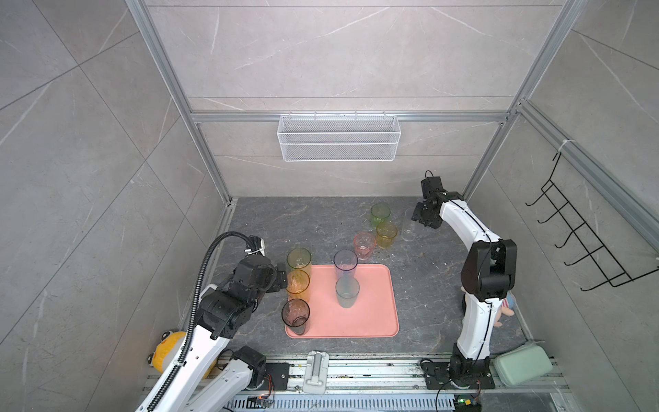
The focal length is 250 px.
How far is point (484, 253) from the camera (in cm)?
54.2
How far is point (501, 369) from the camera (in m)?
0.726
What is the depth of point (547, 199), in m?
0.783
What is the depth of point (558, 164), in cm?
75.7
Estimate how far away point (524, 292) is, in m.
0.918
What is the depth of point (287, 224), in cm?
113.2
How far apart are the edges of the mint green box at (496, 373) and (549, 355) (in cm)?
18.8
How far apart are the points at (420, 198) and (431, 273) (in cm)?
41.4
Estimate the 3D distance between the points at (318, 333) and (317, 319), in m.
0.047
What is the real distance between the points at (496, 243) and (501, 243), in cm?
1.2
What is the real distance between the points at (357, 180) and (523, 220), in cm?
68.0
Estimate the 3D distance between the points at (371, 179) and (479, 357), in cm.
80.1
